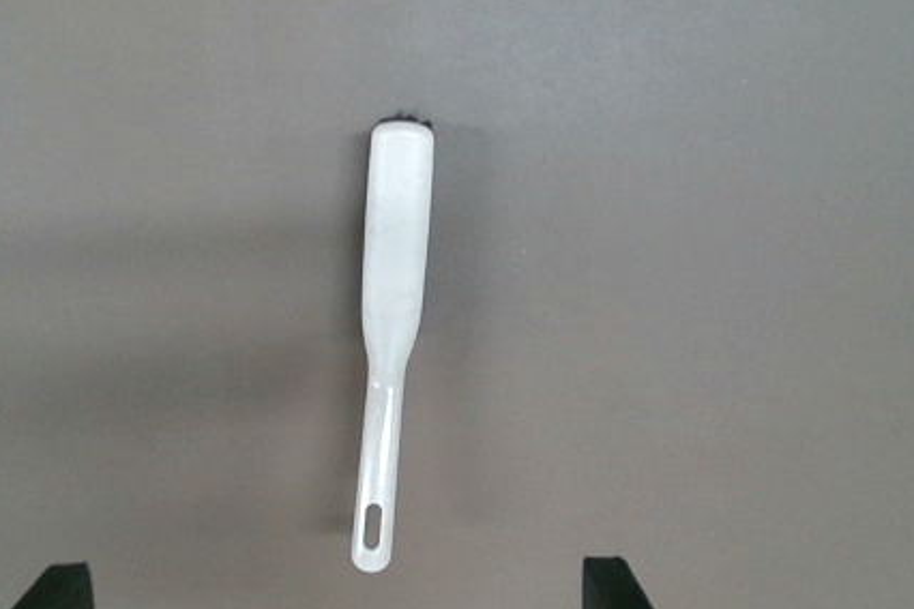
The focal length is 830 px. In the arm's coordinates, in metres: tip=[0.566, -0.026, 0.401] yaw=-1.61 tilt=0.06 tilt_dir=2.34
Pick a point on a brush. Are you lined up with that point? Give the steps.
Brush: pixel (393, 318)
Spot straight below the gripper: (392, 279)
Gap right in the picture ≈ 0.001 m
Gap up in the picture ≈ -0.025 m
Picture right, in the arm's axes = (cos(yaw), sin(yaw)) = (cos(-1.61), sin(-1.61)) = (-0.039, -0.999)
Picture up, in the arm's axes = (-sin(yaw), cos(yaw)) = (0.999, -0.039)
Move = gap right × picture right + gap up × picture up = 0.001 × (-0.039, -0.999) + (-0.025) × (0.999, -0.039) = (-0.025, 0.000) m
New position = tip + move = (0.566, -0.026) + (-0.025, 0.000) = (0.541, -0.026) m
Length of the move = √((-0.025)² + 0.000²) = 0.025 m
Lined up (within 0.02 m)? 0.025 ≥ 0.02, so no
